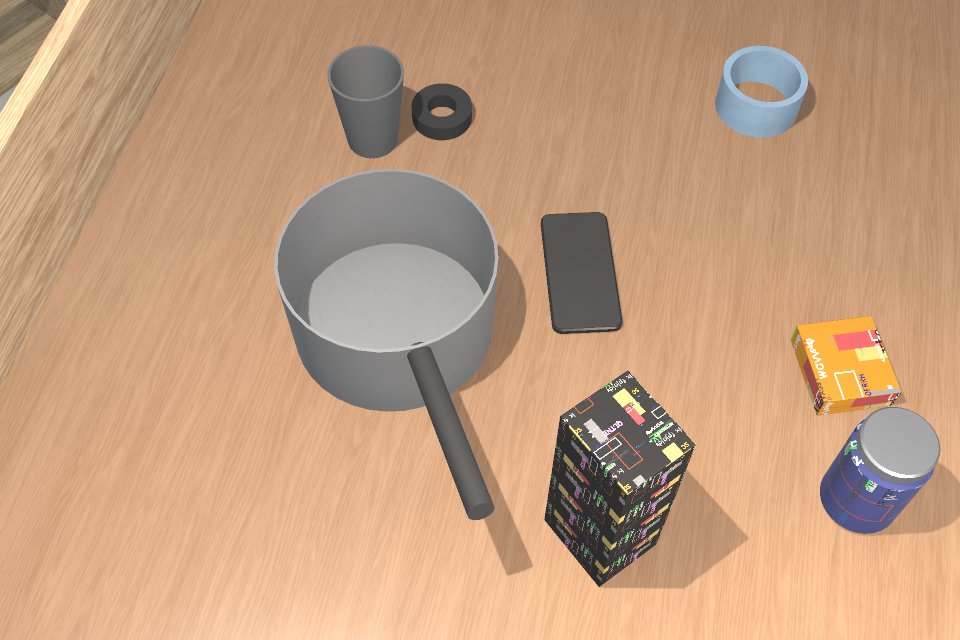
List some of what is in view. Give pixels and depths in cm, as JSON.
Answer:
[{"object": "pot", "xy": [394, 294], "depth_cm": 111.5}]

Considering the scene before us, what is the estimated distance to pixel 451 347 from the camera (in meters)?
0.984

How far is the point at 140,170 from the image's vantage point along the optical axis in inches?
47.27

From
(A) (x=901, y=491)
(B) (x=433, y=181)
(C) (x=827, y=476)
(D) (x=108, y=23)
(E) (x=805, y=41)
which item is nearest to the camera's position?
(A) (x=901, y=491)

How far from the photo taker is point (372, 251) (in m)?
1.142

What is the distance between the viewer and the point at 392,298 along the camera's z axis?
3.650 feet

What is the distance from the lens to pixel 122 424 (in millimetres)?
1041

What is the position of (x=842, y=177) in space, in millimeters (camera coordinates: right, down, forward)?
(389, -153, 1204)

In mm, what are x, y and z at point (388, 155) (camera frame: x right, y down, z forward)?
(-99, -178, 1215)

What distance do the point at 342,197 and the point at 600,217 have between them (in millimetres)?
273

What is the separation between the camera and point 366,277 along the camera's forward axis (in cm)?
112.6

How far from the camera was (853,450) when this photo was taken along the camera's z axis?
921 millimetres

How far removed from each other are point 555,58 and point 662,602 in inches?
25.25

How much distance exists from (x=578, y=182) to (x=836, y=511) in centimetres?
43.4

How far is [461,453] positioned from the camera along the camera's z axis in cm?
87.9

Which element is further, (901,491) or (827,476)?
(827,476)

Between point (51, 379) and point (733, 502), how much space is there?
64.5cm

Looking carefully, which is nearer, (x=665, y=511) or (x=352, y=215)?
(x=665, y=511)
